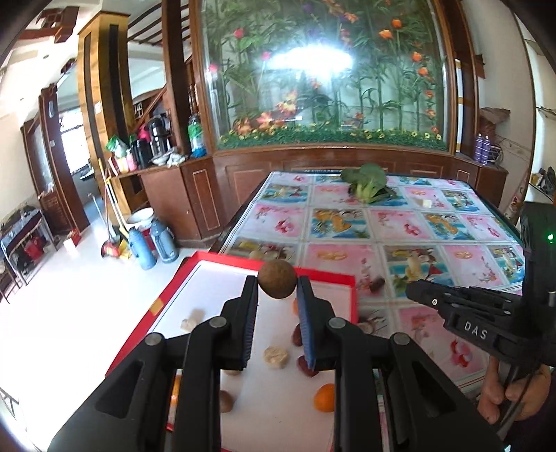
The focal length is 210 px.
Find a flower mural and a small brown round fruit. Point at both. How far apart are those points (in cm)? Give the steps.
Flower mural: pixel (305, 71), depth ≈ 108.4 cm
Small brown round fruit: pixel (277, 276), depth ≈ 11.4 cm
Gap in the image plane ≈ 104.9 cm
Depth gap = 108.4 - 11.4 = 97.0 cm
Straight-line distance = √(gap in the image plane² + depth gap²) = √(104.9² + 97.0²) = 142.9 cm
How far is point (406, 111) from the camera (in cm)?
111.7
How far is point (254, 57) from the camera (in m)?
1.062
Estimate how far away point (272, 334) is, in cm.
24.2
